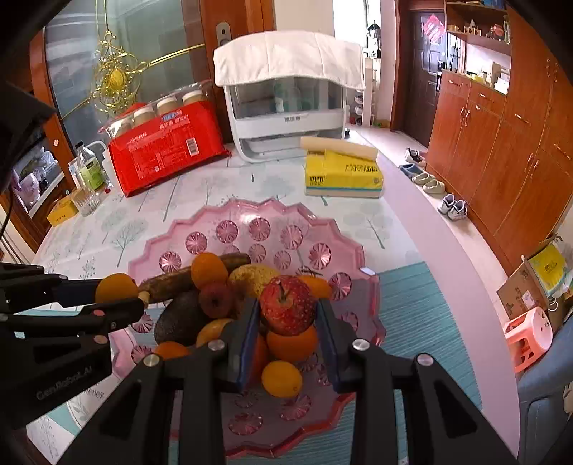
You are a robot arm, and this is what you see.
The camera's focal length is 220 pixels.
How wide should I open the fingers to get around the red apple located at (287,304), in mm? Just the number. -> 27
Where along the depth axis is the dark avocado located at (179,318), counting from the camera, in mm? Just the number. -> 182
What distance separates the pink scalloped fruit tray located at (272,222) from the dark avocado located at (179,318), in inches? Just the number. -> 6.1
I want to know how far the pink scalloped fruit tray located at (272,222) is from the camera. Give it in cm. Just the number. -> 26.6
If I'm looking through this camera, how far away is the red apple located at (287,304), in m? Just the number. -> 0.106
